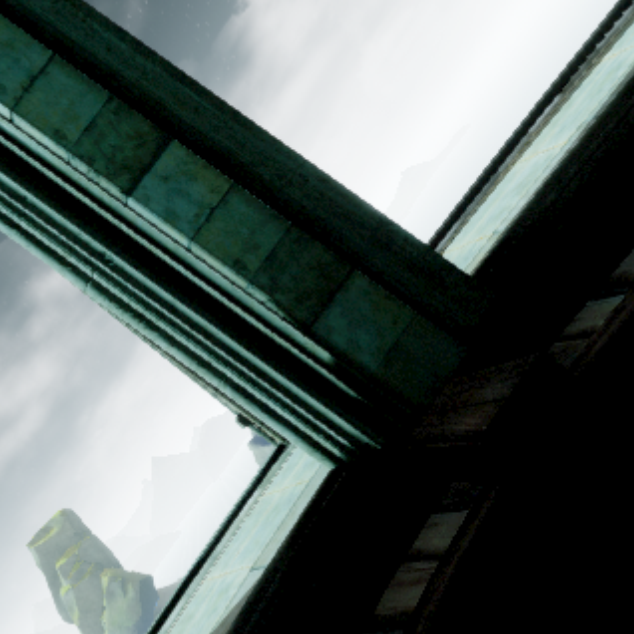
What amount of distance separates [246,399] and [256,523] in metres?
2.12

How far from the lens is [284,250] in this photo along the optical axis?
11.5 feet

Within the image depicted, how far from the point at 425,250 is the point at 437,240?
3934 millimetres

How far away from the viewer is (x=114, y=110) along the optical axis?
3.52 m

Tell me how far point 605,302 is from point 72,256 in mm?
3007

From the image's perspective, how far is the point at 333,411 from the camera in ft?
12.2

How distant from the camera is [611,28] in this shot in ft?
23.8

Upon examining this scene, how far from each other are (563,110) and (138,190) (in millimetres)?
4205

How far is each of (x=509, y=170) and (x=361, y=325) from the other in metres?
3.79

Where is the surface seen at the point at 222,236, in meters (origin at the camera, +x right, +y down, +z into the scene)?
(-0.52, -0.41, 3.48)

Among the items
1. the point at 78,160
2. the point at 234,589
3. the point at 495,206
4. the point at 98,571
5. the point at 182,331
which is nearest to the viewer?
the point at 78,160

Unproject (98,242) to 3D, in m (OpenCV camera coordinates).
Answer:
(-1.28, -0.44, 3.69)

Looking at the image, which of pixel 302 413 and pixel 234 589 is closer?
pixel 302 413

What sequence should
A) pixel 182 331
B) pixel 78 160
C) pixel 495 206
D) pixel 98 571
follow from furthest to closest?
pixel 98 571, pixel 495 206, pixel 182 331, pixel 78 160

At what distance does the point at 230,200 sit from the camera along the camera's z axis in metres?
3.53

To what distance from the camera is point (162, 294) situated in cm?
374

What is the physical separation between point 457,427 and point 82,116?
2.53 m

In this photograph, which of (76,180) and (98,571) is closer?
(76,180)

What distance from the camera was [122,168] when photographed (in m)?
3.46

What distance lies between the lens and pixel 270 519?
4.92 meters

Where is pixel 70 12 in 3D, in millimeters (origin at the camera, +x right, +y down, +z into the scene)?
(-1437, -1723, 3835)

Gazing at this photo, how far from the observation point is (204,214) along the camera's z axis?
3.48 metres

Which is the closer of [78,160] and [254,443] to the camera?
[78,160]
